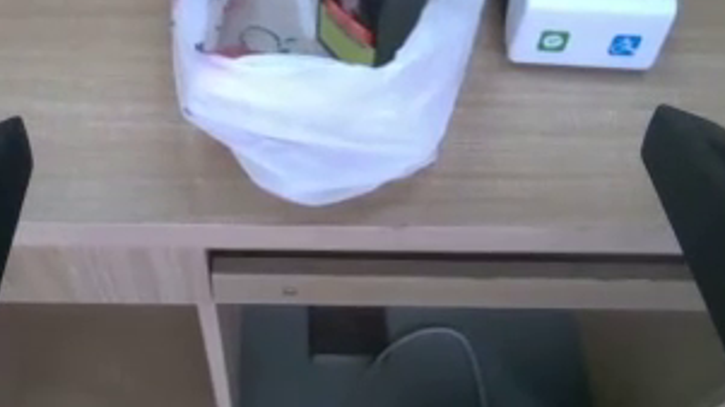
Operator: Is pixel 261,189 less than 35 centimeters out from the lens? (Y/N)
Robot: N.
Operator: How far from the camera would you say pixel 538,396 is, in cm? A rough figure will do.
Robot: Maybe 118 centimeters.
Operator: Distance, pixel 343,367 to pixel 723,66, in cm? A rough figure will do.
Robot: Close to 73 centimeters.
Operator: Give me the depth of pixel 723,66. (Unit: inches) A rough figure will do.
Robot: Somewhere near 22 inches.
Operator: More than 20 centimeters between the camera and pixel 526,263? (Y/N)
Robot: Y.
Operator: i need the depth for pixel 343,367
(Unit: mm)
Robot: Estimated at 1167 millimeters.
